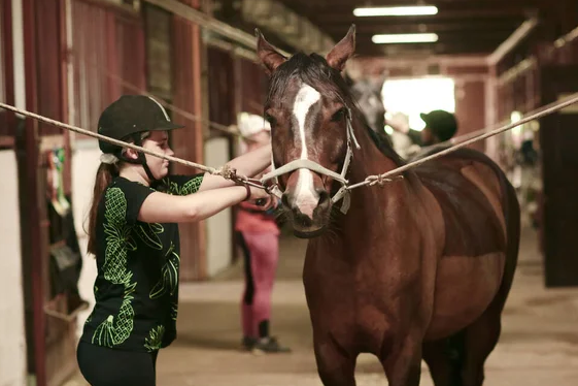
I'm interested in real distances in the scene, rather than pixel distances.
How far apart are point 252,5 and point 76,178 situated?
13.6 metres

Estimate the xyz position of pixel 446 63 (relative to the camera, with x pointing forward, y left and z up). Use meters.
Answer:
(54.98, -5.31, 4.35)

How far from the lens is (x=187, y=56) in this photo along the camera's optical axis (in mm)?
17119

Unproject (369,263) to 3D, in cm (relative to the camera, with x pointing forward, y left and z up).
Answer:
(573, -28, -25)

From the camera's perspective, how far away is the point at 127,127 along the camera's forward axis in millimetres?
5132

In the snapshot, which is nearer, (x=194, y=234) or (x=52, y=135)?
(x=52, y=135)

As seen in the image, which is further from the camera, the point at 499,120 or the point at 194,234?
the point at 499,120

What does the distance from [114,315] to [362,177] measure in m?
1.09

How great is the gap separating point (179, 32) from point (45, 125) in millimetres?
7534

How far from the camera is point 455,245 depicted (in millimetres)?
6595

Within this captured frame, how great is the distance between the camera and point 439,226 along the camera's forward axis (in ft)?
20.9

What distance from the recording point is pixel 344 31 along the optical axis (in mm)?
36236

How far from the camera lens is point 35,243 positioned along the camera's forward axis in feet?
28.7

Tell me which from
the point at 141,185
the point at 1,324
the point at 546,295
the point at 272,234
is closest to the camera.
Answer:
the point at 141,185

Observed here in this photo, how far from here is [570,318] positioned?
527 inches

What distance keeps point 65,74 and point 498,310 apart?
3.48m

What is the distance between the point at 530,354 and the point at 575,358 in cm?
38

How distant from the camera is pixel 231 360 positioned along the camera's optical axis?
36.5 feet

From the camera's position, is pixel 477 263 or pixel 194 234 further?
pixel 194 234

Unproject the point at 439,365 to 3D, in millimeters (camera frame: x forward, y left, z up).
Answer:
(7900, -728, -835)

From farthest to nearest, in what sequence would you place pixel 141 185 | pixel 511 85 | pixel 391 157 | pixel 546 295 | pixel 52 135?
pixel 511 85 > pixel 546 295 > pixel 52 135 > pixel 391 157 > pixel 141 185

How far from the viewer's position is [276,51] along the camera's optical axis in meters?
5.67

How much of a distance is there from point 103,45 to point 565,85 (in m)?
4.88
